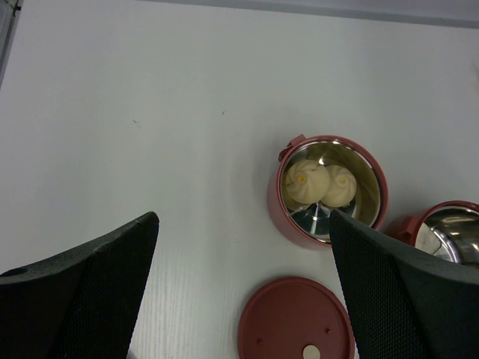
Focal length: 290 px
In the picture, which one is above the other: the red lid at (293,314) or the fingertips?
The fingertips

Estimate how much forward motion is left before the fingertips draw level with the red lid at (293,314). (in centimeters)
2.4 centimeters

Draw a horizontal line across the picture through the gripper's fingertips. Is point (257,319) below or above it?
Below

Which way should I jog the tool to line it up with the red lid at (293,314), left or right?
Right

